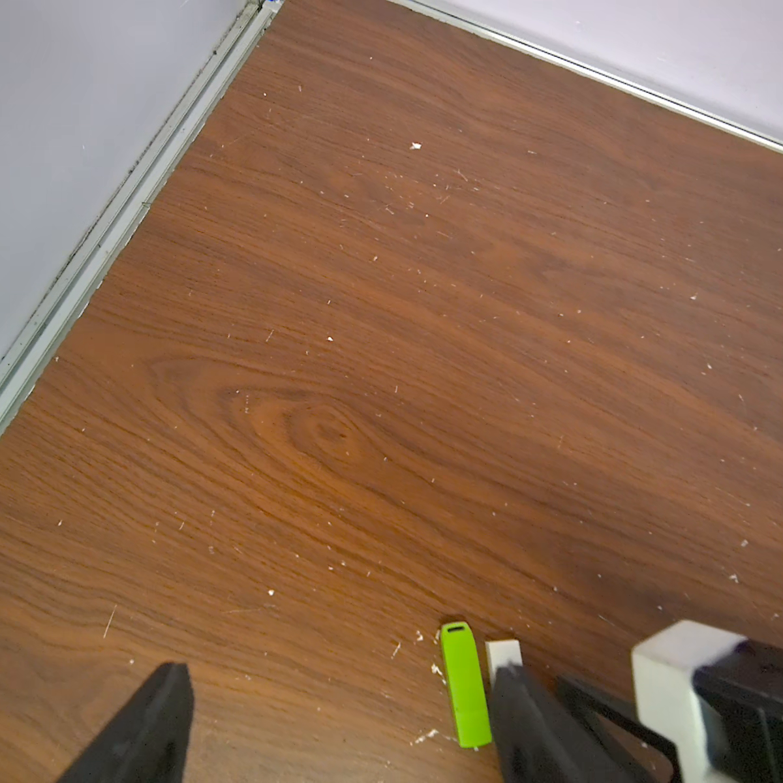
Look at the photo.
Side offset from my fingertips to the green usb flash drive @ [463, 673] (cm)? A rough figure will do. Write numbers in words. right seven centimetres
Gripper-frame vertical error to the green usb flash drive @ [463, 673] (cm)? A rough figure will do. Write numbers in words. down fourteen centimetres
